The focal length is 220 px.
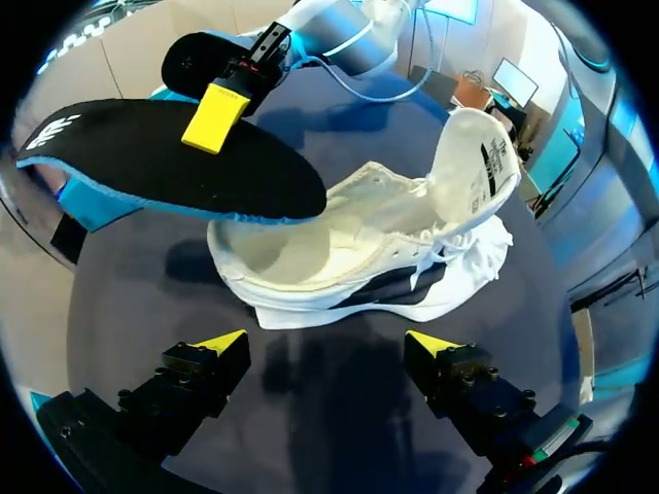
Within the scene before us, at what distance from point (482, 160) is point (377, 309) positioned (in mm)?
163

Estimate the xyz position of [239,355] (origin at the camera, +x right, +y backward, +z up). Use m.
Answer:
(-0.042, -0.090, -0.050)

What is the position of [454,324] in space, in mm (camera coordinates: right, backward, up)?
(134, -193, -77)

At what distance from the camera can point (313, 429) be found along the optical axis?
0.152 m

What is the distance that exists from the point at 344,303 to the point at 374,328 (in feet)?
0.217

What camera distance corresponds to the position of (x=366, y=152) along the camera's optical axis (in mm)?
323

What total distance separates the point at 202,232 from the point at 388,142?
0.332 metres

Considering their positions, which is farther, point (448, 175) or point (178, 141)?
point (448, 175)

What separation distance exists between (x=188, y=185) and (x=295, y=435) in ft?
0.707

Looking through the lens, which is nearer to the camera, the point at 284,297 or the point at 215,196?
the point at 215,196

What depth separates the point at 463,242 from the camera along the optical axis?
0.443 feet

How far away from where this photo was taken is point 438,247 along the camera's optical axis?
132mm

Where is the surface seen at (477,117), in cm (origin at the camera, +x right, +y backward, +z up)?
(8.1, -8.0, 7.3)

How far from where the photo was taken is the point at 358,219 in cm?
18.5

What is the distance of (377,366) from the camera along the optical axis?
18.1 centimetres

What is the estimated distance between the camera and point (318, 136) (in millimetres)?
352

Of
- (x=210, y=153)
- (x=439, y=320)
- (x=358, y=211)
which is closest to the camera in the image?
(x=210, y=153)

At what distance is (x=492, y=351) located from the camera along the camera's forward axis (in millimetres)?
172

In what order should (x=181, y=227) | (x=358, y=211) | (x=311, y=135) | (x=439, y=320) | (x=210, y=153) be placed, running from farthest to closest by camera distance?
(x=311, y=135) > (x=181, y=227) > (x=439, y=320) > (x=358, y=211) > (x=210, y=153)

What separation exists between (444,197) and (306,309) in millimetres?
131

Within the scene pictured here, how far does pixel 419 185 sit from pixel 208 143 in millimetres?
136

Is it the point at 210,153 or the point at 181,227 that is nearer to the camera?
the point at 210,153

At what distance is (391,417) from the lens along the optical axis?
0.155 meters
